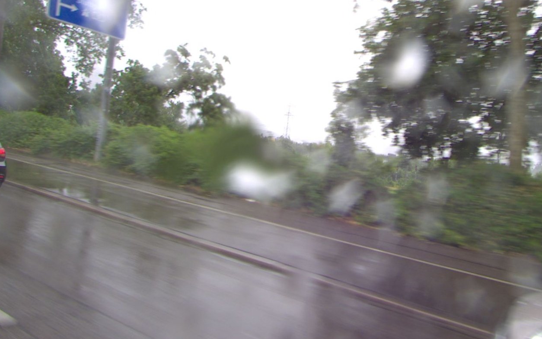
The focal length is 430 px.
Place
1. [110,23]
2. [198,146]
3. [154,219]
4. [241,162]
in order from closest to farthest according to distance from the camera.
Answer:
1. [241,162]
2. [198,146]
3. [154,219]
4. [110,23]

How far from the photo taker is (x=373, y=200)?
34.5 ft

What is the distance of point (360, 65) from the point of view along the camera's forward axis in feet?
42.2

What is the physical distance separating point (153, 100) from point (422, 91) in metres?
16.9

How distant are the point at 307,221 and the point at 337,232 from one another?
114 centimetres

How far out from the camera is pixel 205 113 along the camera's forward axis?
2578 centimetres

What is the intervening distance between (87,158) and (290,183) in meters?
9.58

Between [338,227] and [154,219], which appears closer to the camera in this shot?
[338,227]

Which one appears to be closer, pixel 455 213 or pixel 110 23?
pixel 455 213

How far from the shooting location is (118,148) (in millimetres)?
15013

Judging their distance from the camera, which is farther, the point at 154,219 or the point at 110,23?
the point at 110,23

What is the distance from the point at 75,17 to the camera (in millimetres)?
14915

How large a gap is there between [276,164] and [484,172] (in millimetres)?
5804

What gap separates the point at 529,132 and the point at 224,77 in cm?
1872

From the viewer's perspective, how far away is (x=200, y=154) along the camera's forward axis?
13323 millimetres

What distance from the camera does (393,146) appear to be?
12.7m

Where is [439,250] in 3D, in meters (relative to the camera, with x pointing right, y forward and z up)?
(3.23, 7.92, -1.49)

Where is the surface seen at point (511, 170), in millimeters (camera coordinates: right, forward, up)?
(5394, 8994, -35)

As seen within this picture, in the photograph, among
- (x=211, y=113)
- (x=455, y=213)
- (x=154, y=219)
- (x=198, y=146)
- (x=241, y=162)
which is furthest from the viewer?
(x=211, y=113)

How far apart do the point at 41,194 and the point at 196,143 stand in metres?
5.11

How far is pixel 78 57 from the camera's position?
93.7 feet

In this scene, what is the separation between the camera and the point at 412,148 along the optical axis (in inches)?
508

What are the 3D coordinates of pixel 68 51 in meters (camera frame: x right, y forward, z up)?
(-12.71, 28.69, 7.25)
